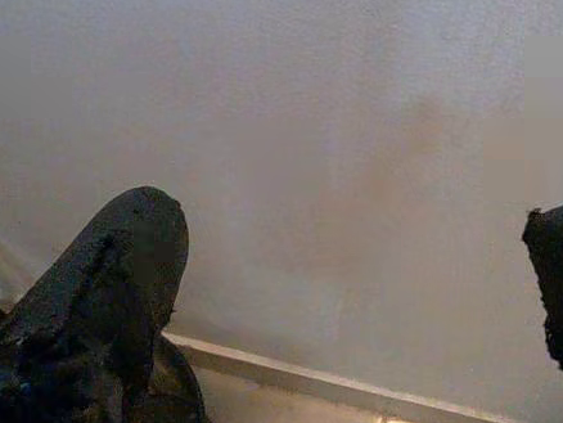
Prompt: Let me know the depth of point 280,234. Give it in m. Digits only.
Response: 0.421

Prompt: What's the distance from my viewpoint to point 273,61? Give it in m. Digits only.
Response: 0.278

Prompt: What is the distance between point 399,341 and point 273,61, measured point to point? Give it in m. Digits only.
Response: 0.366

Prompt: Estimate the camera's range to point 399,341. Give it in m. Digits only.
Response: 0.545

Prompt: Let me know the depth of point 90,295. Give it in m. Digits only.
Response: 0.070

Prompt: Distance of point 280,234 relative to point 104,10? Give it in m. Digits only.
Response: 0.211

